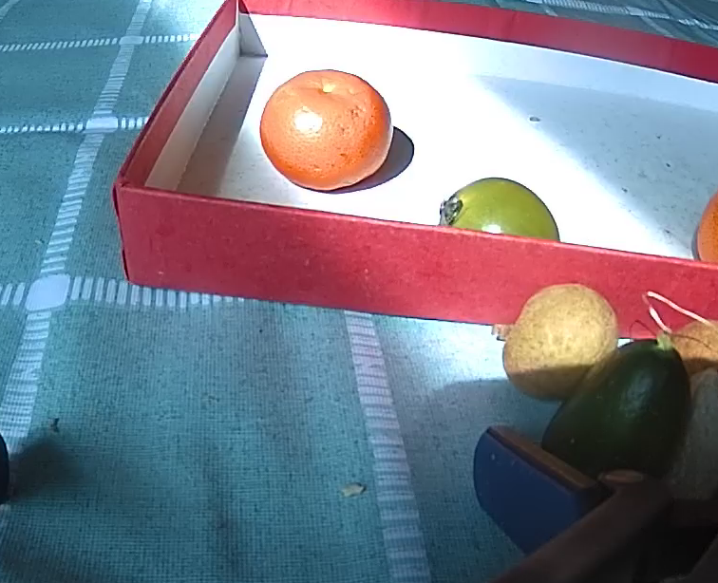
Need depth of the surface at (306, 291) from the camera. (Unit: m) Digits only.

0.193

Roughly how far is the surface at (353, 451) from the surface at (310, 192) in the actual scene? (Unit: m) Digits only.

0.106

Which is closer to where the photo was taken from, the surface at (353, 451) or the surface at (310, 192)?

surface at (353, 451)

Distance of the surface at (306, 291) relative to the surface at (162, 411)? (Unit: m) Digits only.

0.052

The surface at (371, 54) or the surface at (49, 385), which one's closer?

surface at (49, 385)

